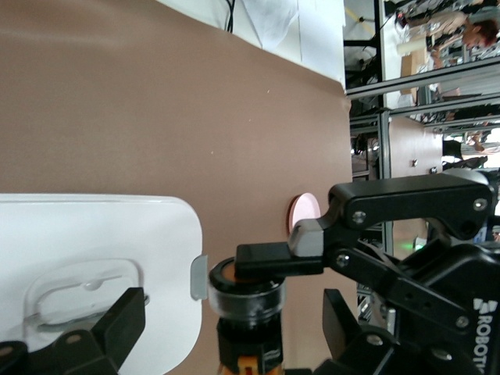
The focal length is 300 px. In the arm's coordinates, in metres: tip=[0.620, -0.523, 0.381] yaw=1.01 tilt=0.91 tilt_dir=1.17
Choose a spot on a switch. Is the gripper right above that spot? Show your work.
Switch: pixel (244, 301)
Spot straight below the gripper: (65, 260)
Offset right in the picture ≈ 0.012 m
Offset up in the picture ≈ -0.001 m
Picture right, in the arm's axes = (cos(yaw), sin(yaw)) = (cos(1.01), sin(1.01)) = (0.532, 0.847)
Picture up, in the arm's axes = (-sin(yaw), cos(yaw)) = (-0.847, 0.532)
Move = offset right × picture right + offset up × picture up = 0.012 × (0.532, 0.847) + (-0.001) × (-0.847, 0.532) = (0.007, 0.010) m
Goal = tip + move = (0.620, -0.523) + (0.007, 0.010) = (0.627, -0.513) m
Length of the move = √(0.007² + 0.010²) = 0.012 m
Lined up (within 0.02 m)? 0.012 < 0.02, so yes
